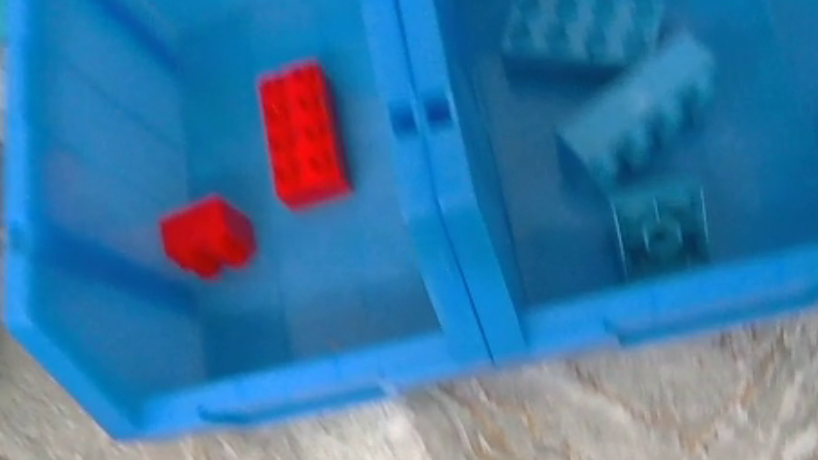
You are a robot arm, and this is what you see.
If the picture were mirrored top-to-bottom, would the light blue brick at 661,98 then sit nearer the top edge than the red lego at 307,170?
No
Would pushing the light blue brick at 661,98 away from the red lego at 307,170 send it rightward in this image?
Yes
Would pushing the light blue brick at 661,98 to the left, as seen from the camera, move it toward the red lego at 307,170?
Yes
